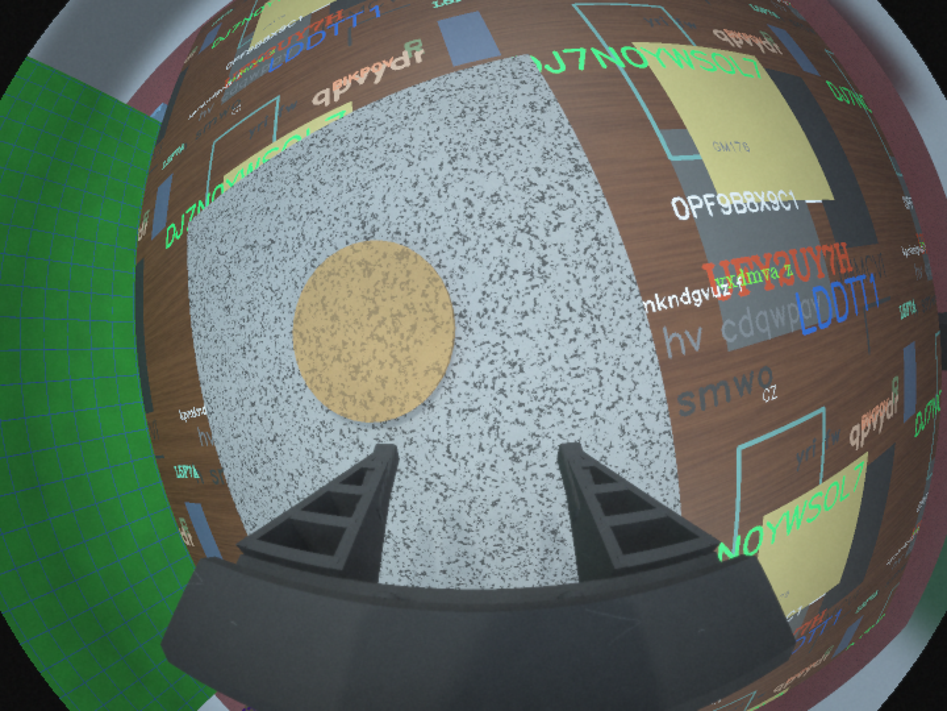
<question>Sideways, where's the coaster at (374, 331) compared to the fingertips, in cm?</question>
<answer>4.9 centimetres left</answer>
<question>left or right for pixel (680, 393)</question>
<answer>right</answer>
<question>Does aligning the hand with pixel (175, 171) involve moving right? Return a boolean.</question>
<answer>false</answer>
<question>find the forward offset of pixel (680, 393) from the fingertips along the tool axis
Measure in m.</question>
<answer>0.035 metres</answer>
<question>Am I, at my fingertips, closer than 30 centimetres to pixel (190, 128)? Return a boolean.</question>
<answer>false</answer>
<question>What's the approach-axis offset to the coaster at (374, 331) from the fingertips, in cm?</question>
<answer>6.2 centimetres</answer>
